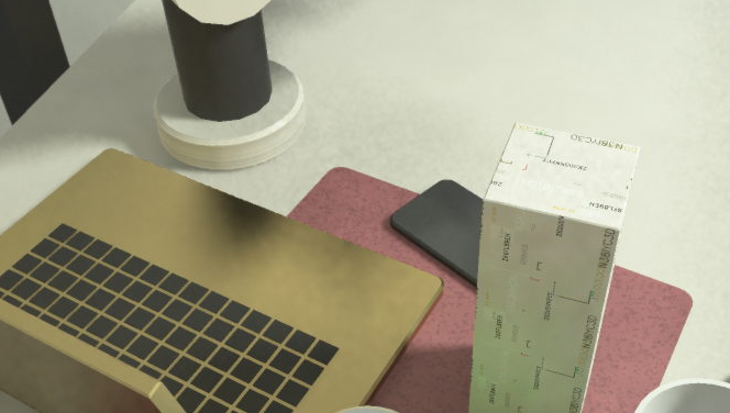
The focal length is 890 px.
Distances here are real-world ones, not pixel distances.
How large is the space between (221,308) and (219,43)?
0.719 ft

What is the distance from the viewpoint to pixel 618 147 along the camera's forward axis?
1.550 ft

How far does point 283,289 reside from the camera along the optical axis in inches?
25.99

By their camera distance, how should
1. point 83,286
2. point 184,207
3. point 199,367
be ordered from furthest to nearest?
point 184,207 → point 83,286 → point 199,367

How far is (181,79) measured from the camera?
76.4 cm

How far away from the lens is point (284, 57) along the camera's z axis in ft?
2.972

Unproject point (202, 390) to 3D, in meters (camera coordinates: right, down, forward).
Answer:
(-0.108, 0.123, 0.598)

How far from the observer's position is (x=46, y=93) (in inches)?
34.48

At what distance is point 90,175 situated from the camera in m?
0.764

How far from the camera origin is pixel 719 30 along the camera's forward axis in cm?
91.2

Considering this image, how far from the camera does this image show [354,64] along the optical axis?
0.892 metres

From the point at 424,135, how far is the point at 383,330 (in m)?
0.236

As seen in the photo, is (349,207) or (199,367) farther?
(349,207)

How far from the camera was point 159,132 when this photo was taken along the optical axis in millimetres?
792

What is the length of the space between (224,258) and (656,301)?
32.6cm

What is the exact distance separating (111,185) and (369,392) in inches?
12.05

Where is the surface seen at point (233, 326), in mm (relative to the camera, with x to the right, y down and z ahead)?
(-94, 86, 635)

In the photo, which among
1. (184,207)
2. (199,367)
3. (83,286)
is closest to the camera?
(199,367)

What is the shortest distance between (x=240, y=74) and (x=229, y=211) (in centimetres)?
11.8

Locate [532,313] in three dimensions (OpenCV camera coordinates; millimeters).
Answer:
(93, 59, 491)

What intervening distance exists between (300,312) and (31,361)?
23.4cm

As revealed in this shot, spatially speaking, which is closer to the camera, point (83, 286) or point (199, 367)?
point (199, 367)
